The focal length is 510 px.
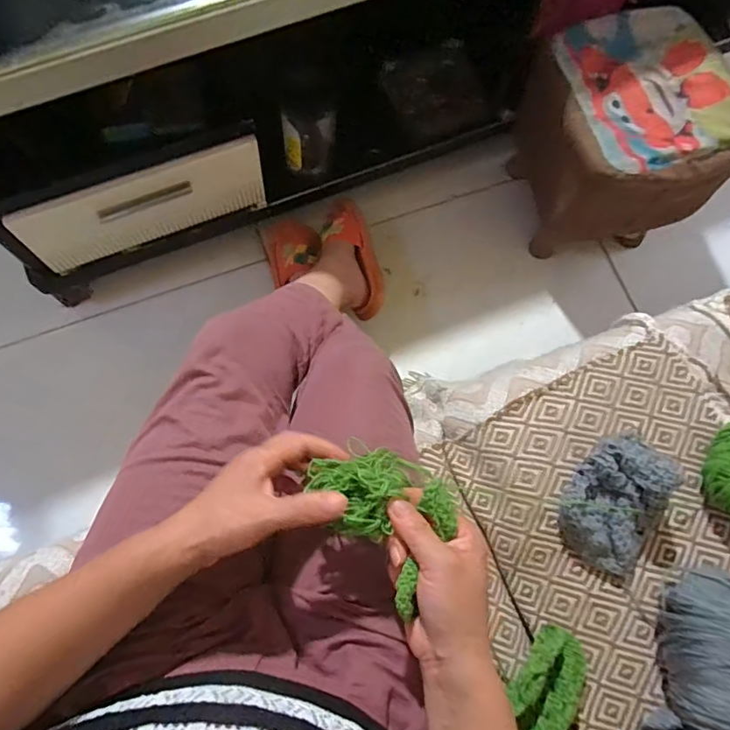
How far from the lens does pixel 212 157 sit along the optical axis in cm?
69.9

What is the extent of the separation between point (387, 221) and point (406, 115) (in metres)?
0.171

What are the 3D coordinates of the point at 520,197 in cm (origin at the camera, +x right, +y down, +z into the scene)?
(28.1, -30.5, 97.2)

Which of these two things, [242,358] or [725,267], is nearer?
[242,358]

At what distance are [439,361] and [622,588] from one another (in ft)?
1.561

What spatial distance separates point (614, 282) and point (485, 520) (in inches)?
23.63

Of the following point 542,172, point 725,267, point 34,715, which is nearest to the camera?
point 34,715

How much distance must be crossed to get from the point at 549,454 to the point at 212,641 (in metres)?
0.335

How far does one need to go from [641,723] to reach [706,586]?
129 millimetres

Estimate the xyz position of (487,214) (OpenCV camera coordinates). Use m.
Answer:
(0.220, -0.274, 0.964)

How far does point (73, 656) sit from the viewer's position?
289 mm

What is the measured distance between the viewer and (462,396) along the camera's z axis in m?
0.542

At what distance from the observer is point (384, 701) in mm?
332

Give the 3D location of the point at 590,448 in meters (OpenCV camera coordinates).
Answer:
(0.209, 0.080, 0.487)

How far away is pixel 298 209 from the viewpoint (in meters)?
0.876

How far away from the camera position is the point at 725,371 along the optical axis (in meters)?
0.516

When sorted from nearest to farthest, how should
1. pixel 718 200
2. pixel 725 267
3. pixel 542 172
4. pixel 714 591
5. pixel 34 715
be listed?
pixel 34 715 < pixel 714 591 < pixel 542 172 < pixel 725 267 < pixel 718 200

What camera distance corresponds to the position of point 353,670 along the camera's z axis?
1.110 ft

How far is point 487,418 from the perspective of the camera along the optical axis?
1.675 ft

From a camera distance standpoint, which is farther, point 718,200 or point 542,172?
point 718,200

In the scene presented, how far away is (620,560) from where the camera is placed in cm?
44.6

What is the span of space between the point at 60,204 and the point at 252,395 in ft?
1.413

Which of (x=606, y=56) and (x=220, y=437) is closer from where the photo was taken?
(x=220, y=437)
